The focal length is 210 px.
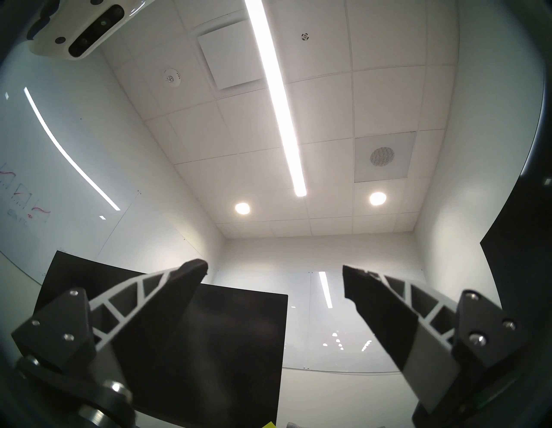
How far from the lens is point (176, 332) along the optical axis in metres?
0.49

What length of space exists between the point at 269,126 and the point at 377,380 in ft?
9.41

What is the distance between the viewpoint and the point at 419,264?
2573mm

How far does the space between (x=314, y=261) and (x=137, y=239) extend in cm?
231.5

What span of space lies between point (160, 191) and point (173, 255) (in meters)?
0.80

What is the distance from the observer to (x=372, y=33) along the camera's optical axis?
1.30 metres

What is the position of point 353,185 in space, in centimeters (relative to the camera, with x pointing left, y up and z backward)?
(-95.7, 28.5, -245.3)

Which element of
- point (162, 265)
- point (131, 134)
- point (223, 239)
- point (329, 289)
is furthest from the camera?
point (223, 239)

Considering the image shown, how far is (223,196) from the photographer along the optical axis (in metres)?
2.97

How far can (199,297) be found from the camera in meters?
0.54

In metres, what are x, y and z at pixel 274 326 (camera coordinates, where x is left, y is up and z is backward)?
(-0.005, -0.297, -0.508)

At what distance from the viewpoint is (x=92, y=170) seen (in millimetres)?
1590

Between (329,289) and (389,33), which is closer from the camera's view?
(389,33)

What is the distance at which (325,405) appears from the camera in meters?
1.87

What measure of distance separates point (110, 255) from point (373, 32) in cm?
281.5

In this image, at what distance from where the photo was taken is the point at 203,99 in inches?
74.90

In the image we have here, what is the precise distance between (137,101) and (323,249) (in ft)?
10.00

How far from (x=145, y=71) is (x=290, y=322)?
3.21 metres

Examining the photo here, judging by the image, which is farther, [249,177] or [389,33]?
[249,177]

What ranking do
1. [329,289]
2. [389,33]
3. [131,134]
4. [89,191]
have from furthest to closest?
[329,289] → [131,134] → [89,191] → [389,33]

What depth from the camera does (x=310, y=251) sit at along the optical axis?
10.597 ft

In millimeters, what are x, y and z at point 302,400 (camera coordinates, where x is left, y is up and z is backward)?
(-318, -2084, -1967)
